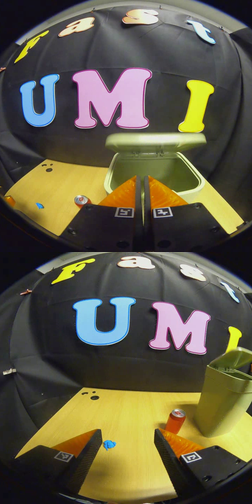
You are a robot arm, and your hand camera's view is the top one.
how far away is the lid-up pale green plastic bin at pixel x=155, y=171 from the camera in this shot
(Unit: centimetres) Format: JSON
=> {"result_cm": 31}
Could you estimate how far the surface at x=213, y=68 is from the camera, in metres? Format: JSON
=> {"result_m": 0.36}
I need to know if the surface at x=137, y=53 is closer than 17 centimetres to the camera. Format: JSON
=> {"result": false}
